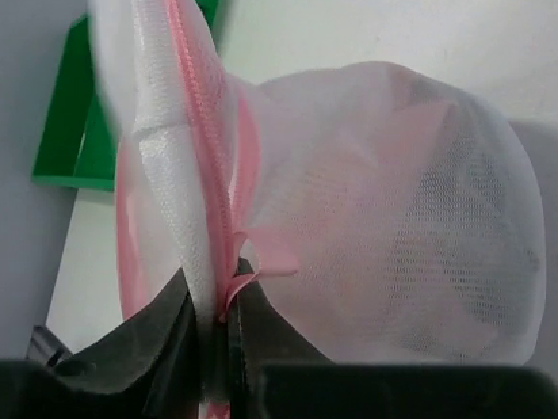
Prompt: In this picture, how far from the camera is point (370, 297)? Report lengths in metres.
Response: Approximately 0.186 m.

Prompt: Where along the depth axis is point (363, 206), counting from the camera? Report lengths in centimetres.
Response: Roughly 19.2 cm from the viewpoint.

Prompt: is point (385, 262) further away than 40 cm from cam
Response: No

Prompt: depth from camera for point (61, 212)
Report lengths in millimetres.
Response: About 794 mm.

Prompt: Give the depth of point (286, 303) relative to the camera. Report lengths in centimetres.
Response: Approximately 16.8 cm.

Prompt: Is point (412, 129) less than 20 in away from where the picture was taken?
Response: Yes

